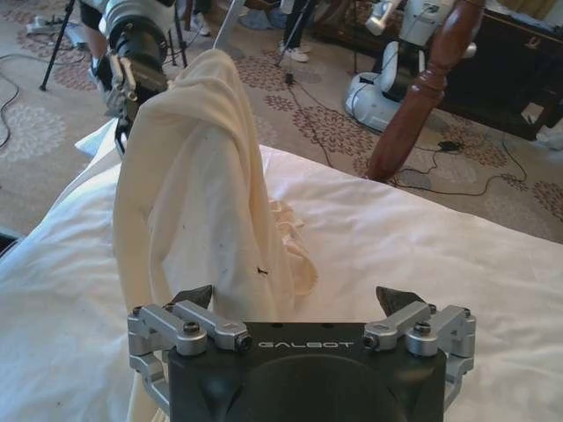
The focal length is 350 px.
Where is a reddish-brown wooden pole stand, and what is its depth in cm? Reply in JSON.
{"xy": [452, 40], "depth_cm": 77.6}
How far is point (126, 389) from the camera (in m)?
0.44
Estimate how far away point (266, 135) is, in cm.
210.9
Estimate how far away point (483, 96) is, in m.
3.03
